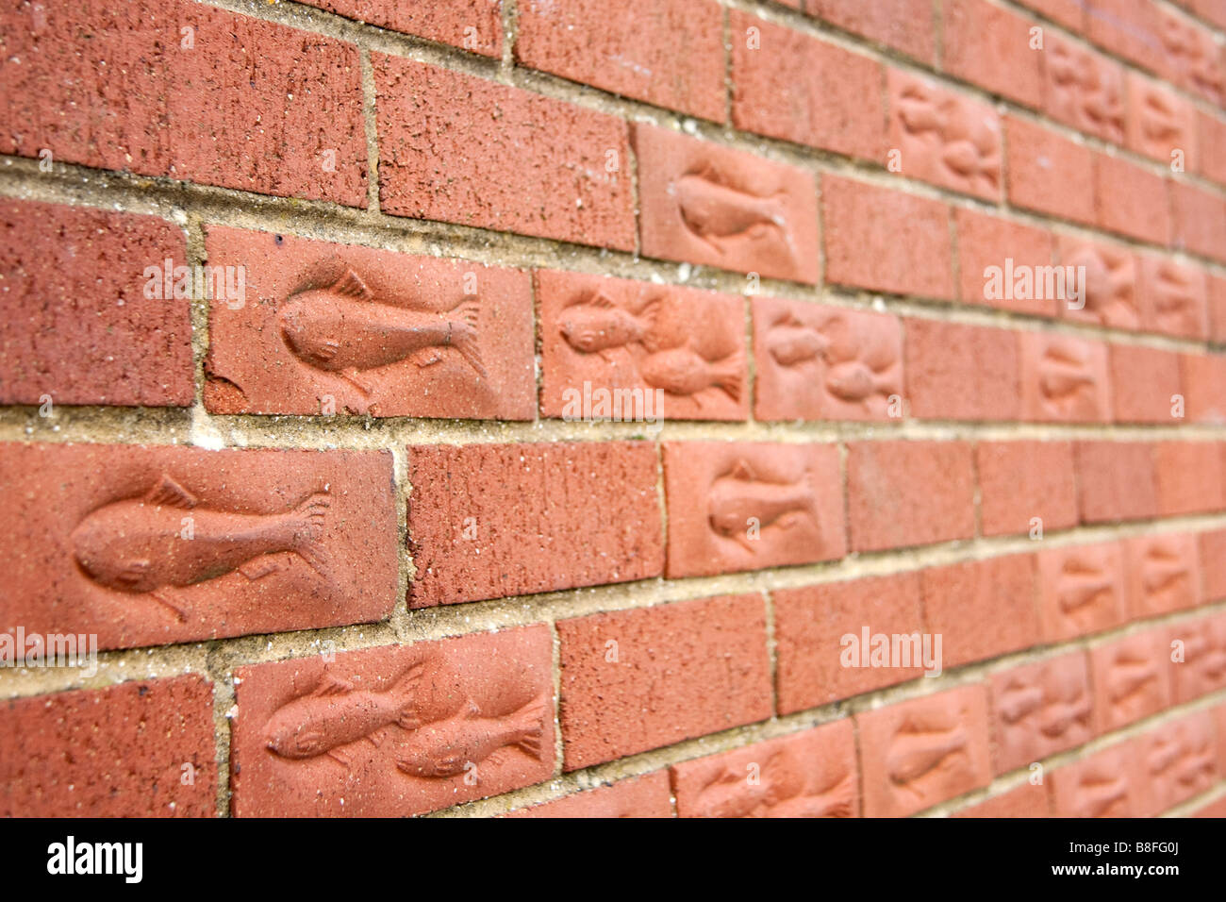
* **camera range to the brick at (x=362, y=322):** 0.547 m.
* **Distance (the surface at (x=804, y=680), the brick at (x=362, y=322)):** 0.303 m.
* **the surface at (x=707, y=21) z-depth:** 0.683 m.
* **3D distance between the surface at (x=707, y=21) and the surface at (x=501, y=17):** 0.132 m.
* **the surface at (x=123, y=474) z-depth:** 0.492 m.
